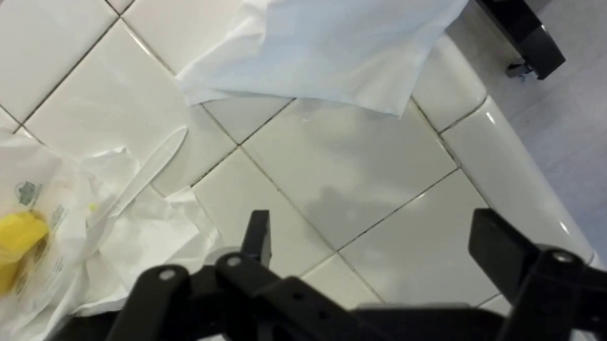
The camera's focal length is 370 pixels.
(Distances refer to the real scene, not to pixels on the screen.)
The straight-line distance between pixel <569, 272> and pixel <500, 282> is 3 centimeters.
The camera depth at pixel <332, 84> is 25 centimeters.
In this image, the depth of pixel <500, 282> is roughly 14 centimeters.
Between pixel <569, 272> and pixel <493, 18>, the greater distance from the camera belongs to pixel <493, 18>.
